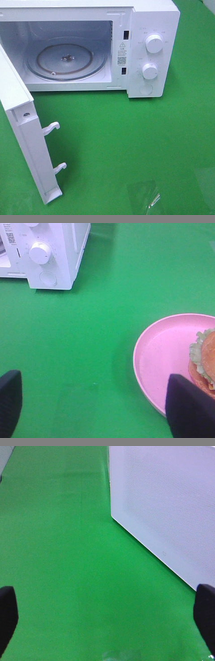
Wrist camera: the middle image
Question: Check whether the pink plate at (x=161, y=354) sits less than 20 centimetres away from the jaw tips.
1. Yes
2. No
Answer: 2.

